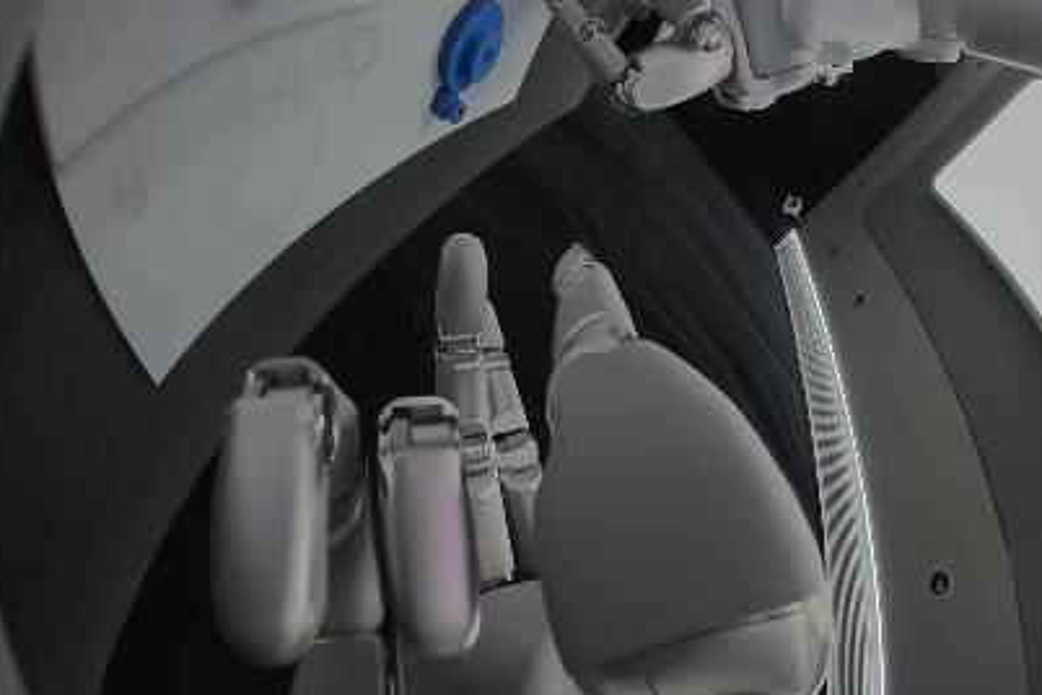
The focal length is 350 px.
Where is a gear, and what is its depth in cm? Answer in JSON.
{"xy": [467, 40], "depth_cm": 18.9}
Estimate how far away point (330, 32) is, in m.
0.106
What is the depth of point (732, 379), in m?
1.197
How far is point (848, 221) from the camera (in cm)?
183.5
